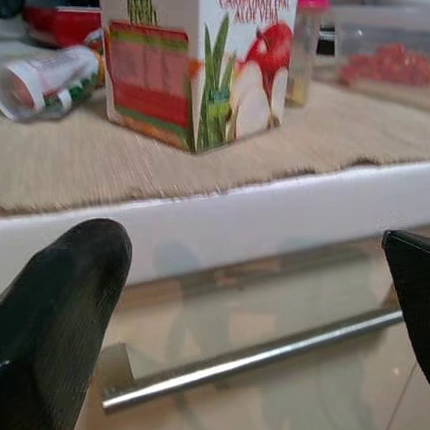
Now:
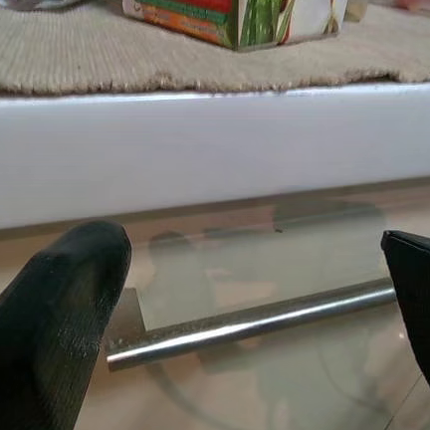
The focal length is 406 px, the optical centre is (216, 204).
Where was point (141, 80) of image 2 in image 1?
[120, 192]
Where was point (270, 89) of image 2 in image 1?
[215, 191]
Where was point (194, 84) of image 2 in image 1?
[158, 193]
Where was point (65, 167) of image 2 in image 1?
hidden
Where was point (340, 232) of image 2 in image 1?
[291, 286]
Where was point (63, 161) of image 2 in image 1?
hidden
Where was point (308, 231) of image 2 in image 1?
[263, 288]
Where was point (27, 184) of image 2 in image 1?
hidden
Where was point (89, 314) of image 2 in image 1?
on the gripper
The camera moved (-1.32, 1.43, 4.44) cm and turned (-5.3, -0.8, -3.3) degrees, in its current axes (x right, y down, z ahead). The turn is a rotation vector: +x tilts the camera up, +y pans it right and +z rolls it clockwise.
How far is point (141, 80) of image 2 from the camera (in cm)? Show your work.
Same point in image 1: (120, 192)
Lens distortion: small
Without the rotation = (120, 192) rotated by (5.3, 0.8, 3.3) degrees = (127, 149)
Parallax in y = 149 − 80 = 69 px
Pixels from centre = 149 − 204 = -55 px
Depth = (focal length × move down − pixels from centre × move ahead) / parallax = (406 × 1.43 − (-55) × 4.44) / 69 = (580.58 − (-244.2)) / 69 = 824.78 / 69 = 12.0 cm
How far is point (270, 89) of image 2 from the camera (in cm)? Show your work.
Same point in image 1: (215, 191)
Lens distortion: small
Without the rotation = (215, 191) rotated by (5.3, 0.8, 3.3) degrees = (223, 153)
Parallax in y = 153 − 89 = 64 px
Pixels from centre = 153 − 204 = -51 px
Depth = (focal length × move down − pixels from centre × move ahead) / parallax = (406 × 1.43 − (-51) × 4.44) / 64 = (580.58 − (-226.44)) / 64 = 807.02 / 64 = 12.6 cm
